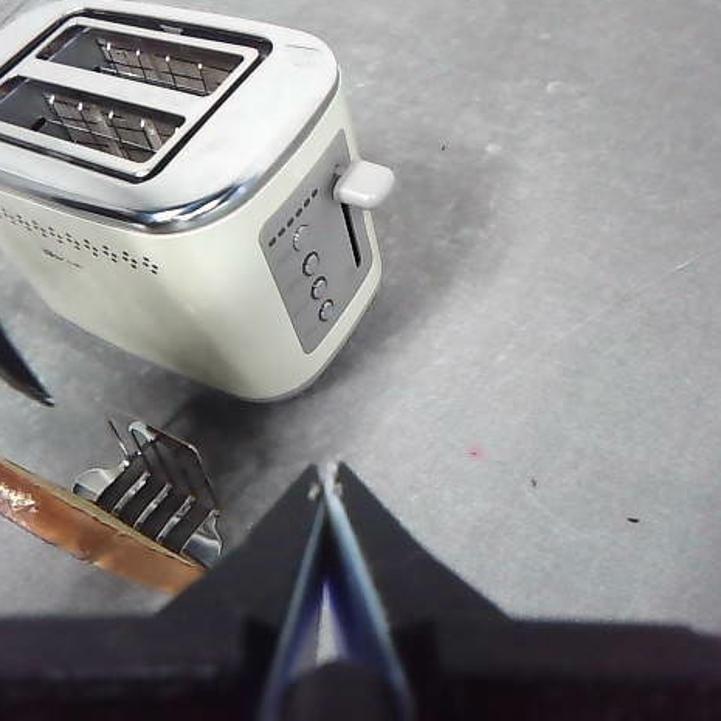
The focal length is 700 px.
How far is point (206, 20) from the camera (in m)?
0.396
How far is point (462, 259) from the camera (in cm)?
49.4
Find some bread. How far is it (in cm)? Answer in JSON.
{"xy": [50, 512], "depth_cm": 28.0}
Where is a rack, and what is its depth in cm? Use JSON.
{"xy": [152, 479], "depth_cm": 43.5}
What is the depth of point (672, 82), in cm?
55.2
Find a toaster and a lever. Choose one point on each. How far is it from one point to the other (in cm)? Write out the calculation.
Toaster: pixel (158, 180), depth ≈ 32.5 cm
Lever: pixel (366, 183), depth ≈ 36.4 cm
Gap in the image plane ≈ 9.9 cm
Depth gap = 36.4 - 32.5 = 3.9 cm
Straight-line distance = √(gap in the image plane² + depth gap²) = √(9.9² + 3.9²) = 10.6 cm
